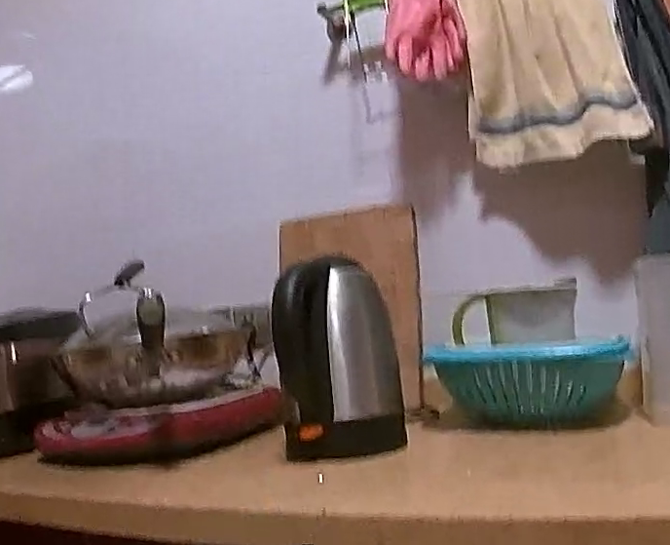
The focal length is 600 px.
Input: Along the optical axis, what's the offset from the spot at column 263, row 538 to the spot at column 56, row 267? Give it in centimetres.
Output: 85.8
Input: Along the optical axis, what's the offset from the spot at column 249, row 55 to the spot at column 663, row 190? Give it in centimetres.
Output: -34.6
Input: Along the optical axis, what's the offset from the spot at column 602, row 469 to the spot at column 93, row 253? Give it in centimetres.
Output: 78.7
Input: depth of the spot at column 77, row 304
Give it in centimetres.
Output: 129.8
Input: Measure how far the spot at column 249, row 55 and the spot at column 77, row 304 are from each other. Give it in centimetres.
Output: 67.9
